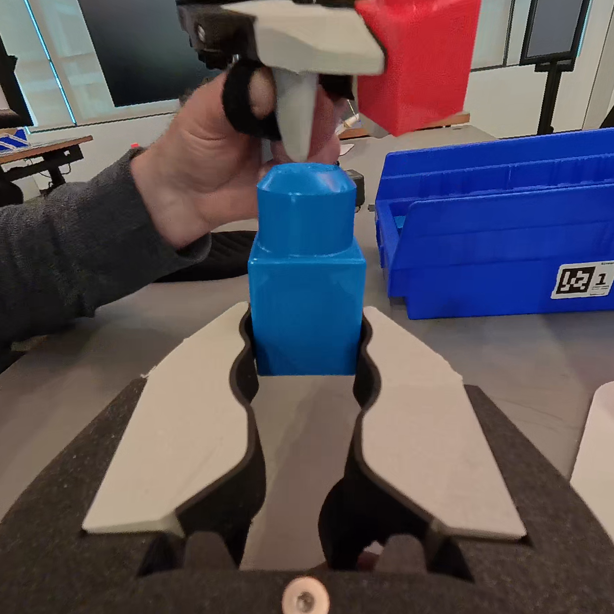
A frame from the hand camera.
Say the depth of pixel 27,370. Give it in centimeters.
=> 32.6 cm
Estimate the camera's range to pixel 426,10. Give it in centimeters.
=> 13.2 cm
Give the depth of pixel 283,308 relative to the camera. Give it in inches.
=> 4.2 in
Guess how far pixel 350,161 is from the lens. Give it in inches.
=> 49.3 in
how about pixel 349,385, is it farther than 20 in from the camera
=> no
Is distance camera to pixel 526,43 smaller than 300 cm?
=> yes
